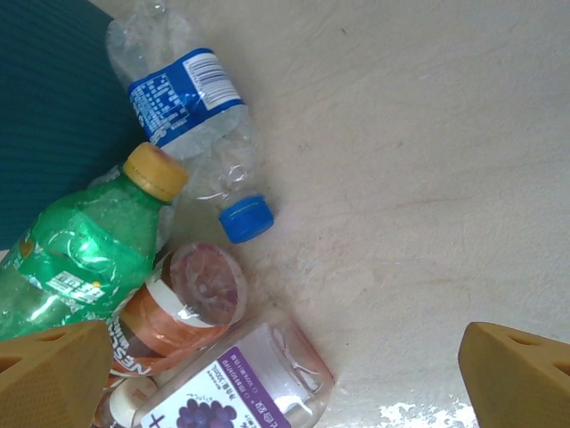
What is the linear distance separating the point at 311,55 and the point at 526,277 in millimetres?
174

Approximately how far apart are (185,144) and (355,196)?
0.108m

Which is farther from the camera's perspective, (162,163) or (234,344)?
(234,344)

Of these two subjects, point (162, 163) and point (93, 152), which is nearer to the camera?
point (162, 163)

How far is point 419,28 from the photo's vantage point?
0.194 m

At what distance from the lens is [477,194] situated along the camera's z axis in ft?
0.604

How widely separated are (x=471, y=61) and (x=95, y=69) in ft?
0.724

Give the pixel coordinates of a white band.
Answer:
(183,312)

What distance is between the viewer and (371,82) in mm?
205

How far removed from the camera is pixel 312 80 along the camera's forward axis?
0.219m

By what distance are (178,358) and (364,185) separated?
149mm

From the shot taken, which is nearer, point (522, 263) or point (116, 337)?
point (522, 263)

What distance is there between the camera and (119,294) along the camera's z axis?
17.6cm

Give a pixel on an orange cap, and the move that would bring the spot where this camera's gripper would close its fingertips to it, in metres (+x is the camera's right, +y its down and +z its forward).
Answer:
[156,172], offset (-0.062, -0.053, 0.075)

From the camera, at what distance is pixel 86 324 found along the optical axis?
0.286 ft

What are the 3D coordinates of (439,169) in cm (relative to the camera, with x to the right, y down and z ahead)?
(8.6, -2.3, 19.1)

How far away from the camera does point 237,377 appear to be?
0.636ft

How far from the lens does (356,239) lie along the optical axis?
0.687 feet

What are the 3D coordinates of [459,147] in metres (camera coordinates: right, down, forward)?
(0.095, -0.034, 0.187)
